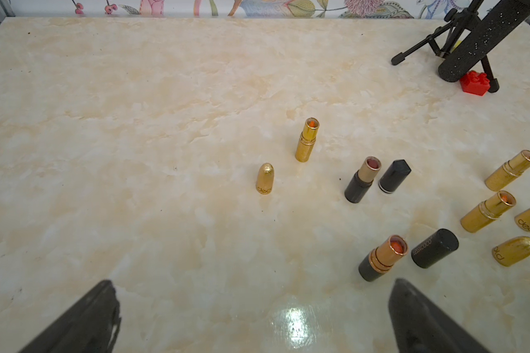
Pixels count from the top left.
remaining TCP advance to the gold bullet-shaped lipstick @ (x=513, y=168) = 0.21 metres
the gold bullet-shaped lipstick @ (x=513, y=168) left-right relation to gripper = Right
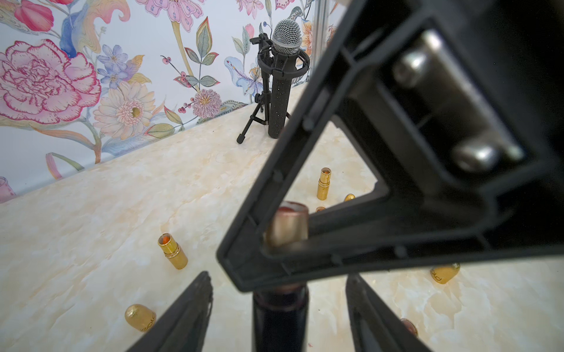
remaining TCP advance to the gold cap @ (x=139, y=316) = 0.06 metres
the gold cap @ (x=139, y=316) left-right relation to gripper = Left
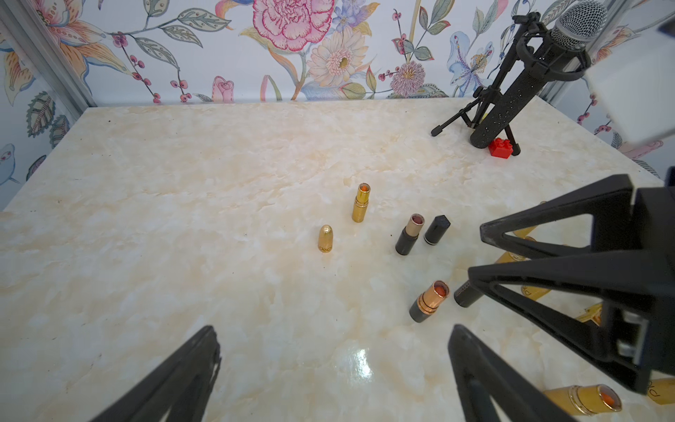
remaining TCP advance to the gold bullet-shaped lipstick @ (x=364, y=188) = 0.23 metres
the gold tube @ (x=589, y=400) left-right relation to gripper = Right
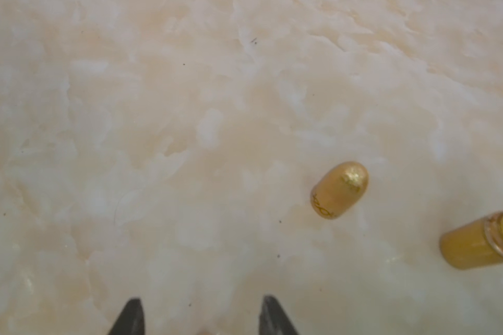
remaining TCP advance to the bullet-shaped gold cap @ (x=343, y=186) = 0.07 metres
the bullet-shaped gold cap @ (x=343, y=186) left-right relation to gripper = Right
